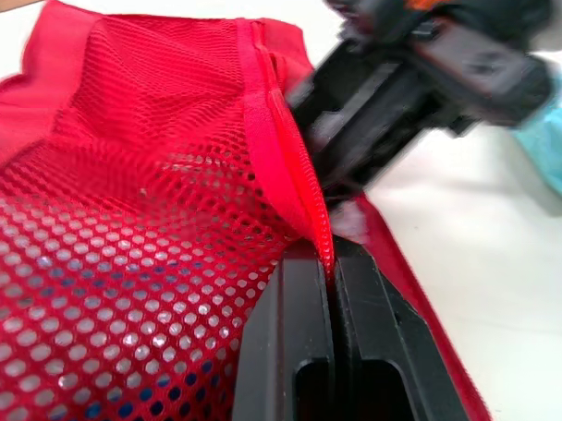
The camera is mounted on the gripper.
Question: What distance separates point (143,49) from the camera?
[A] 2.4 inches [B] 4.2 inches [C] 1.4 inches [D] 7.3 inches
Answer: D

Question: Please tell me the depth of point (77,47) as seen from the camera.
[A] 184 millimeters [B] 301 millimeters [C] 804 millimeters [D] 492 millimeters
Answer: A

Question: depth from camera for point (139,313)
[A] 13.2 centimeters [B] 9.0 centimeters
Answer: B

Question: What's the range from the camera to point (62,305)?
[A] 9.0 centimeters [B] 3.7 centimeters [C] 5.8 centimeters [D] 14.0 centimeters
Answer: A

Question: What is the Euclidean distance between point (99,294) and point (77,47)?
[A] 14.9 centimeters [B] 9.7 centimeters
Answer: A

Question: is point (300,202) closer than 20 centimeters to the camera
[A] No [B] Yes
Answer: B

